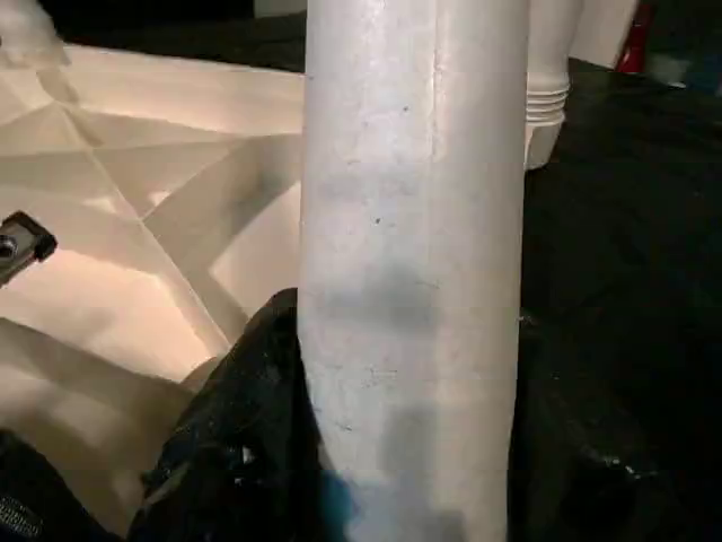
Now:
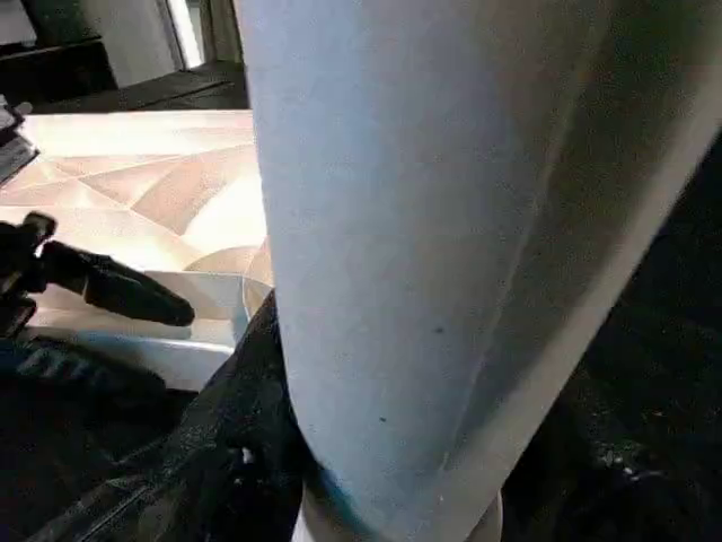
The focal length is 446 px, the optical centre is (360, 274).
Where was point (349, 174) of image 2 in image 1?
moved
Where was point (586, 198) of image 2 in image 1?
moved
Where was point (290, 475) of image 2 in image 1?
on the gripper
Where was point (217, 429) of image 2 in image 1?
on the gripper
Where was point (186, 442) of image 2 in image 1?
on the gripper
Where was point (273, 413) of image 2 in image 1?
on the gripper
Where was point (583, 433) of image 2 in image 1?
on the gripper
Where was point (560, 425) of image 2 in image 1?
on the gripper
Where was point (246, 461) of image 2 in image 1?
on the gripper
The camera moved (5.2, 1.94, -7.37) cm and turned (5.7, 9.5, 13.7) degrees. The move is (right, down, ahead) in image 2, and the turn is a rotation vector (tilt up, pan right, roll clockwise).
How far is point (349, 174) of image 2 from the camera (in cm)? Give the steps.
Match in image 1: it moved, so can't triangulate
Depth ~ 4.3 cm
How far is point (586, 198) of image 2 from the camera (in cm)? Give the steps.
Match in image 1: it moved, so can't triangulate
Depth ~ 4.2 cm
